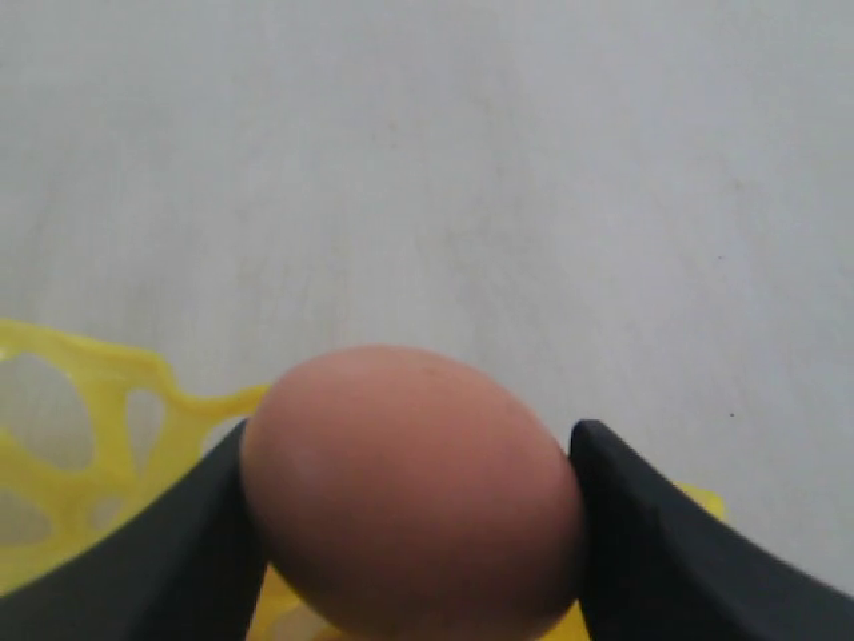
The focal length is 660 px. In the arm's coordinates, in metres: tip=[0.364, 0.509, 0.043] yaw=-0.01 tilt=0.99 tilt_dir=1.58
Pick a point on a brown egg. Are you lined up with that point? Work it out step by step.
Brown egg: at (415, 494)
Going straight down, the gripper lands at: (422, 469)
Gap right in the image ≈ -0.001 m
Gap up in the image ≈ -0.013 m
Image right, in the arm's axes = (cos(yaw), sin(yaw)) = (cos(-0.01), sin(-0.01)) = (1.000, -0.010)
Image up, in the arm's axes = (-sin(yaw), cos(yaw)) = (0.010, 1.000)
Move = gap right · image right + gap up · image up = -0.001 · (1.000, -0.010) + (-0.013) · (0.010, 1.000) = (-0.001, -0.013) m
New position = tip + move = (0.364, 0.509) + (-0.001, -0.013) = (0.363, 0.496) m
Distance to move = √((-0.001)² + (-0.013)²) = 0.013 m
Lined up (within 0.02 m)? 0.013 < 0.02, so yes
